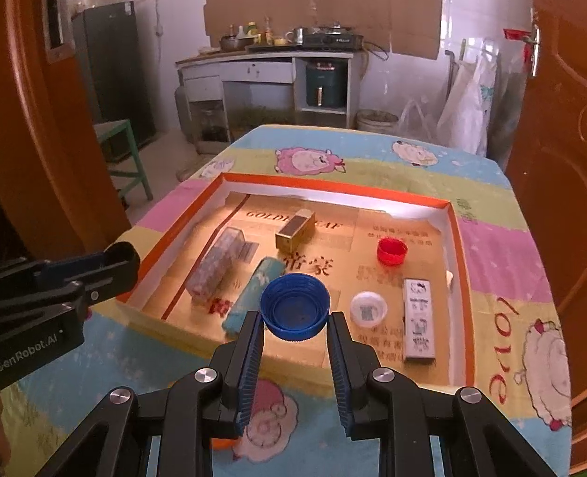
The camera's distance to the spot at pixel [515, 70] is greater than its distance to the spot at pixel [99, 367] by 918 mm.
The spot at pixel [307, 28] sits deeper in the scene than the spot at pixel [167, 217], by 1308 mm.
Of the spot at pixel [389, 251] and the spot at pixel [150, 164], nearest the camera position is the spot at pixel [389, 251].
